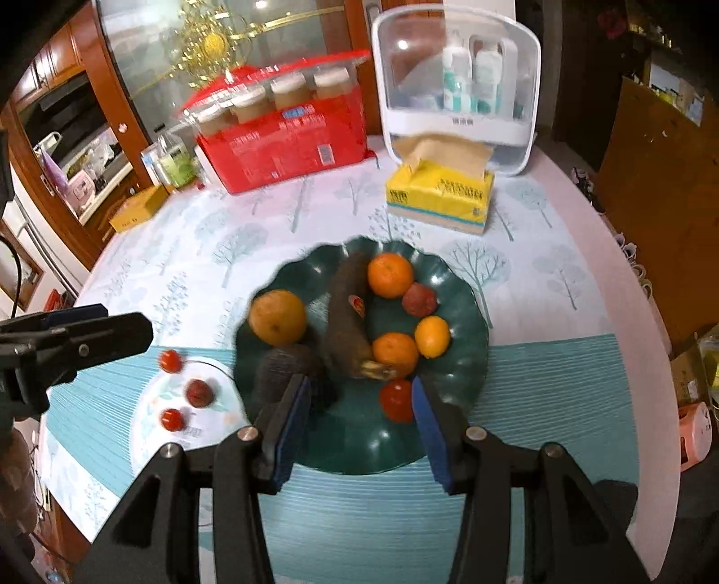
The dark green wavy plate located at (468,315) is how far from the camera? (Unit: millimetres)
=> It's about 238 millimetres away.
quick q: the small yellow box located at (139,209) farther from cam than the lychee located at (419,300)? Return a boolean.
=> True
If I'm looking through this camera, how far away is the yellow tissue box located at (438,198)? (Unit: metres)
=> Roughly 0.304 metres.
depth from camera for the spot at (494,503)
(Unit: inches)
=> It's 1.9 inches away.
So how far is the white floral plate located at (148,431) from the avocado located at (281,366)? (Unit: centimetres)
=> Close to 22.3 centimetres.
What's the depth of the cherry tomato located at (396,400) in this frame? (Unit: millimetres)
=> Its depth is about 200 millimetres.
